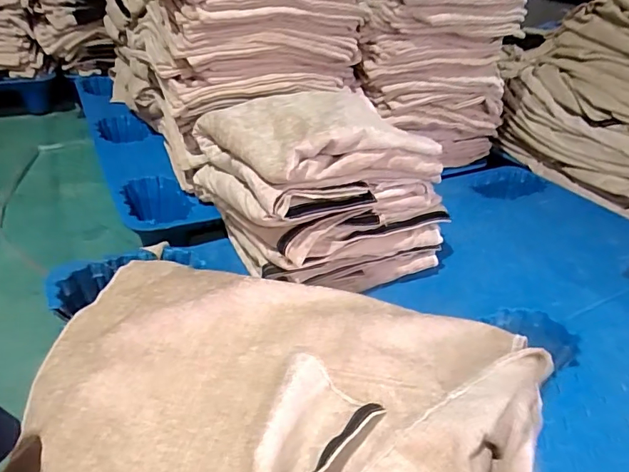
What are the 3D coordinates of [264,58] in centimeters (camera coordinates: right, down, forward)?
(-10.1, -35.6, 94.4)

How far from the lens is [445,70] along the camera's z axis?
42.89 inches

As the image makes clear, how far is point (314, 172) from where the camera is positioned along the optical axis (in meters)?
0.659

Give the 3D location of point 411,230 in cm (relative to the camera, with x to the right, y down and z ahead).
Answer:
(16.5, -0.9, 79.6)

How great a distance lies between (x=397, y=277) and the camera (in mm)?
840

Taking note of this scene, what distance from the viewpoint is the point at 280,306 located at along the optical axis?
70.9 centimetres

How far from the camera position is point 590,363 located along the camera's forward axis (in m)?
0.706

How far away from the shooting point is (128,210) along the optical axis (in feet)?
3.339

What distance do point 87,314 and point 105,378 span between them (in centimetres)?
16.6

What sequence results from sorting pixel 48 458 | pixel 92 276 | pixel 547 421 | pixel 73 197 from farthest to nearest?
pixel 73 197 > pixel 92 276 > pixel 547 421 > pixel 48 458

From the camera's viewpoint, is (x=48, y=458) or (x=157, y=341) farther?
(x=157, y=341)

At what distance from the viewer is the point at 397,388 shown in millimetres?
603

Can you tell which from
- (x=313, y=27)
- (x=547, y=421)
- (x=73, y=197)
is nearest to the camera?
(x=547, y=421)

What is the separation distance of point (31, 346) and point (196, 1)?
71.5 centimetres

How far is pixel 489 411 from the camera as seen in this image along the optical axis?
0.551 metres

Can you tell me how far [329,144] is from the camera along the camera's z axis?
25.89 inches

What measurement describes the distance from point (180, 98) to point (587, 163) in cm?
96.9

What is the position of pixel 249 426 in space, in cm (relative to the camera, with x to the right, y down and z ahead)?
(-8.0, 23.4, 57.6)

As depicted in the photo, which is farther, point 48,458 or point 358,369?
point 358,369

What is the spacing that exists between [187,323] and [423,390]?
1.109ft

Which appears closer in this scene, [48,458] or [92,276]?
[48,458]

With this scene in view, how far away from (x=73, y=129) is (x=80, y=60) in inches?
11.12

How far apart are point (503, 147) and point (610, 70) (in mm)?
304
